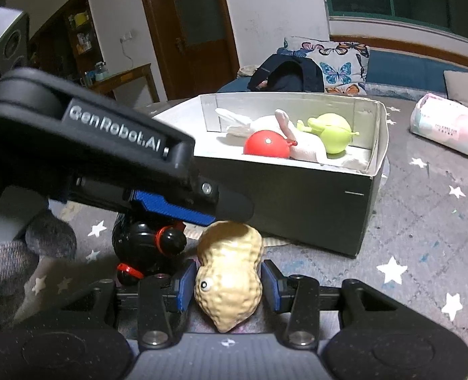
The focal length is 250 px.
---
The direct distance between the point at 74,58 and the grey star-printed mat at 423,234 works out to 161.0 inches.
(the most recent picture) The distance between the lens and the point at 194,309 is 6.0 inches.
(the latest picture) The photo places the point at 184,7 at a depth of 75.2 inches.
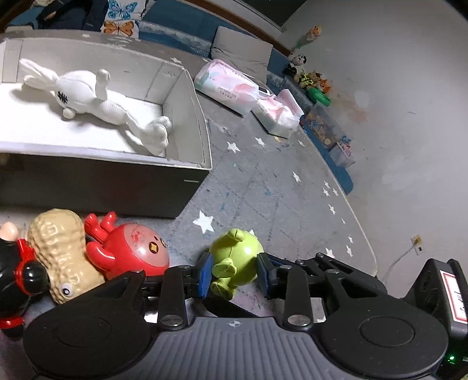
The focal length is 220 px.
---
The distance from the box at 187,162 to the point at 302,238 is 8.5 inches.
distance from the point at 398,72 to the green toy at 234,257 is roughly 86.9 inches
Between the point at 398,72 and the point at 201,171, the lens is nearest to the point at 201,171.
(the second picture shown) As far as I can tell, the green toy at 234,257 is 5.6 inches from the camera.
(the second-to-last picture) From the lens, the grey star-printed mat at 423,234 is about 6.5 inches away.
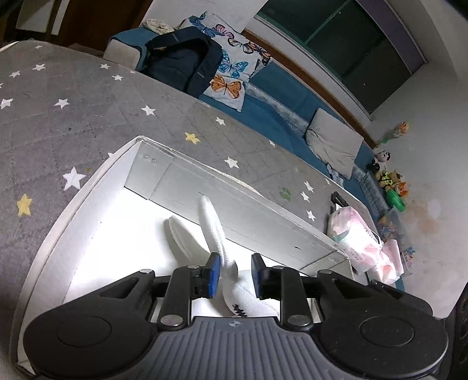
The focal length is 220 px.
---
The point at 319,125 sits 65.0 inches from the camera.
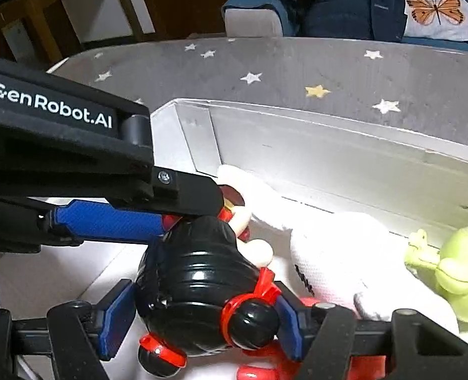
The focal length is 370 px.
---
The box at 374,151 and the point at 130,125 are 5.4 inches apart.
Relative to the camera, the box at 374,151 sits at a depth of 7.5 inches.
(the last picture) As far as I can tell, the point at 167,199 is 5.5 inches from the camera.
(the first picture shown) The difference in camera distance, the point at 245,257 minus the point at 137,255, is -1.0 inches.
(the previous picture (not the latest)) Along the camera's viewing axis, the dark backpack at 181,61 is 33.9 inches out.
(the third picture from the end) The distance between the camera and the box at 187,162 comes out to 5.4 inches.
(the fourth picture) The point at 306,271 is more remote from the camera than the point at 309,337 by 3.3 inches.
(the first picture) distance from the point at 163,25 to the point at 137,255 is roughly 99.2 inches
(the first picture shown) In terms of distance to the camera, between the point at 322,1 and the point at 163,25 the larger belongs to the point at 163,25.
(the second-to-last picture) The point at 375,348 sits 1.6 inches from the camera.
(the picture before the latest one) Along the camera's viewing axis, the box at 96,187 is 4.4 inches out.
